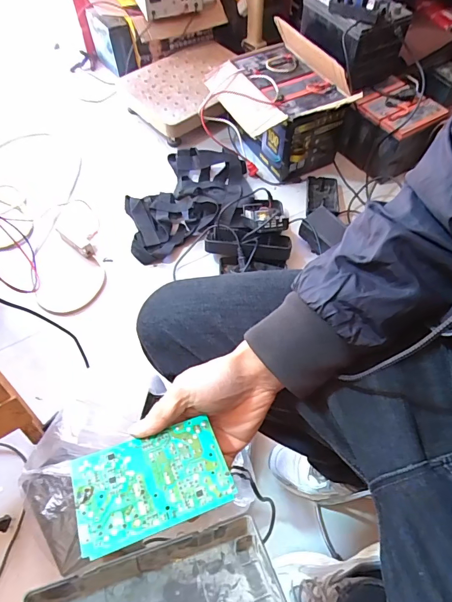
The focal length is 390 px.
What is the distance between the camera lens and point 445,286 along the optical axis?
0.347 metres

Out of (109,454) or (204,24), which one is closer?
(109,454)

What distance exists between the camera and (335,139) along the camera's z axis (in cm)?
107.1

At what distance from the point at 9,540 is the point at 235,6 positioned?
159.7 centimetres

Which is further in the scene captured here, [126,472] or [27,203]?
[27,203]

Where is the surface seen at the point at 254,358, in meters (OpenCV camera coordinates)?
(0.028, 0.056, 0.374)

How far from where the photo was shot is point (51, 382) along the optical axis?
84.2 cm

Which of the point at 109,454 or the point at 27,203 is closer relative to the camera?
the point at 109,454

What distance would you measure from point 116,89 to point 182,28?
0.302 meters

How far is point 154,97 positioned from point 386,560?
1231mm

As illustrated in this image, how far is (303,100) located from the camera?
3.249ft

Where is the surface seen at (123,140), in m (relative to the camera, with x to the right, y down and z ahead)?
(-0.339, -0.530, 1.274)

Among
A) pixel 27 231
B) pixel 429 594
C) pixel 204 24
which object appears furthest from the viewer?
pixel 204 24

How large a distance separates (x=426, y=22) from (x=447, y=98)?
0.271 m

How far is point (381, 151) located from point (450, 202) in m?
0.802

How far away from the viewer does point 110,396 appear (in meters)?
0.846

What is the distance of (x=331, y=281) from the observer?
1.154ft

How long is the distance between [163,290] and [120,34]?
3.698ft

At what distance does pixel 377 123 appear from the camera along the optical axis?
102.8 centimetres

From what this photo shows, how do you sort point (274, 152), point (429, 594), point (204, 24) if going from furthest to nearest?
point (204, 24) → point (274, 152) → point (429, 594)

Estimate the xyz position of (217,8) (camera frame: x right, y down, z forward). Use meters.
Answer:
(-0.027, -0.957, 1.260)

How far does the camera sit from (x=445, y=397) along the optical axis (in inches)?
14.51

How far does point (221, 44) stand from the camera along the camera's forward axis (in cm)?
131.7
